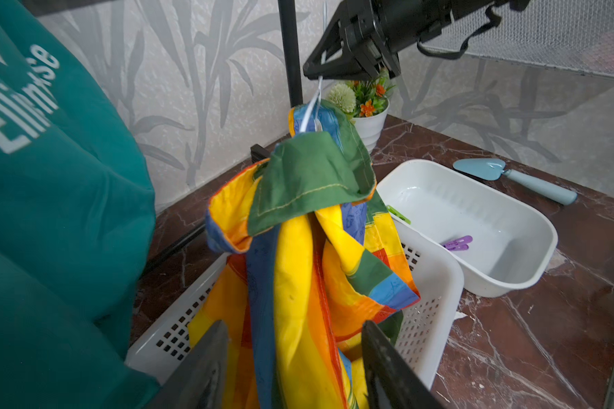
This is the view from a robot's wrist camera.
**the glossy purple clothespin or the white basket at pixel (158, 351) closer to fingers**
The white basket.

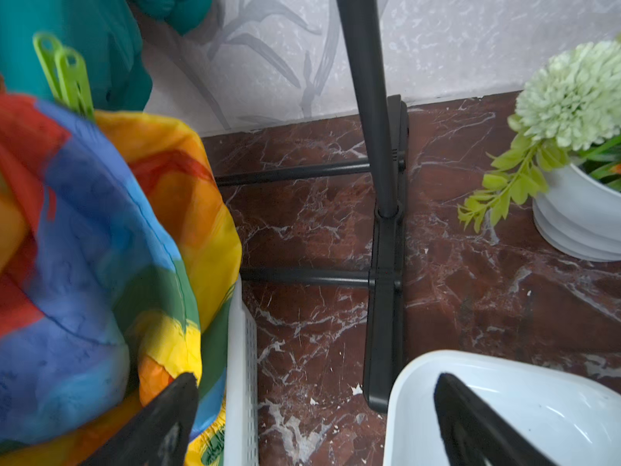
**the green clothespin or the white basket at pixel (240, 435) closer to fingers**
The white basket.

